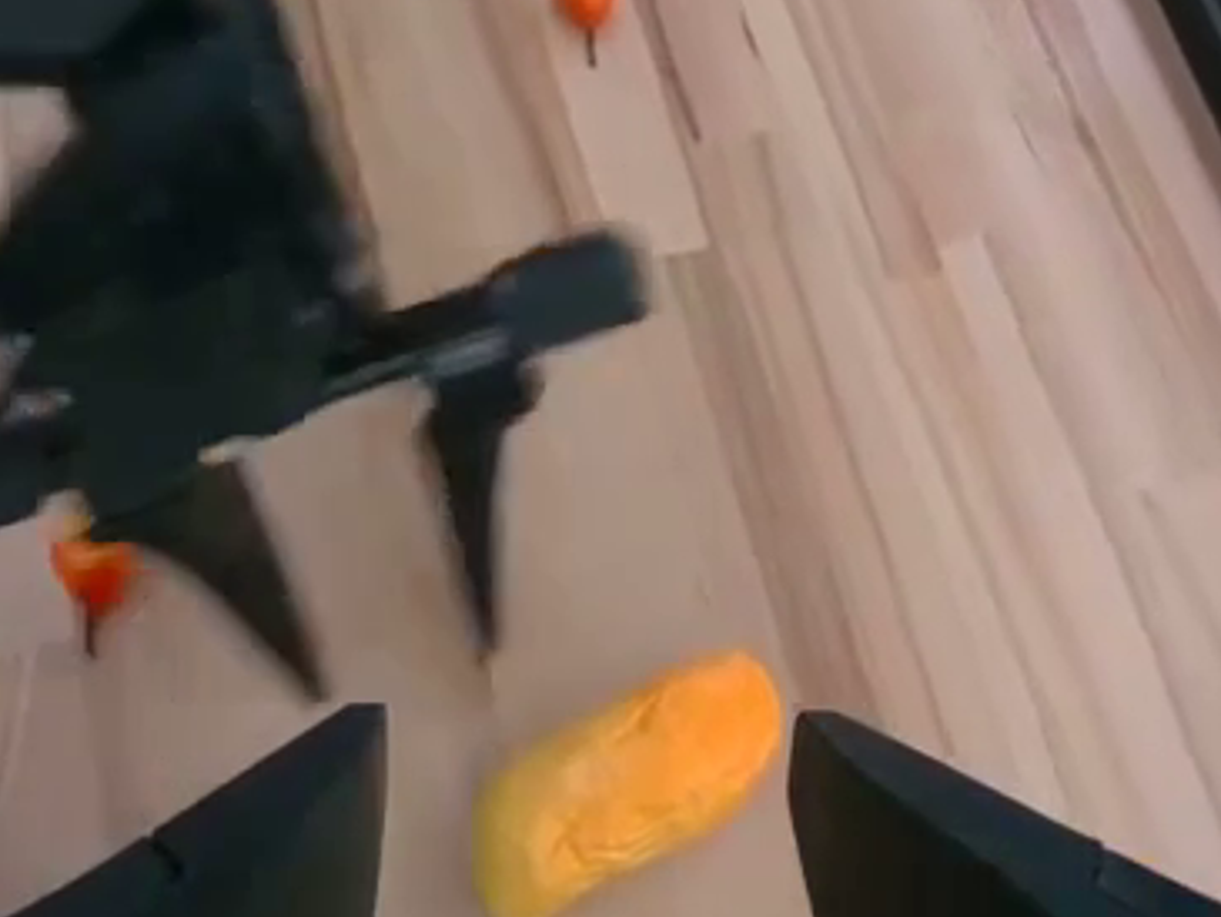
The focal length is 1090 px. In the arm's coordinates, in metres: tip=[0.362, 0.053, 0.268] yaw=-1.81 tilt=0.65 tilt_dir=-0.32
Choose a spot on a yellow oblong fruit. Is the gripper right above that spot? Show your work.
Yellow oblong fruit: at (627, 788)
Spot straight below the gripper: (500, 838)
Error right in the image ≈ 0.039 m
Error up in the image ≈ 0.016 m
Image right, in the arm's axes = (cos(yaw), sin(yaw)) = (cos(-1.81), sin(-1.81)) = (-0.237, -0.972)
Image up, in the arm's axes = (-sin(yaw), cos(yaw)) = (0.972, -0.237)
Move = error right × image right + error up × image up = 0.039 × (-0.237, -0.972) + 0.016 × (0.972, -0.237) = (0.006, -0.042) m
Target = tip + move = (0.362, 0.053) + (0.006, -0.042) = (0.368, 0.011) m
Distance to move = √(0.006² + (-0.042)²) = 0.042 m
Lined up (within 0.02 m)? 0.042 ≥ 0.02, so no
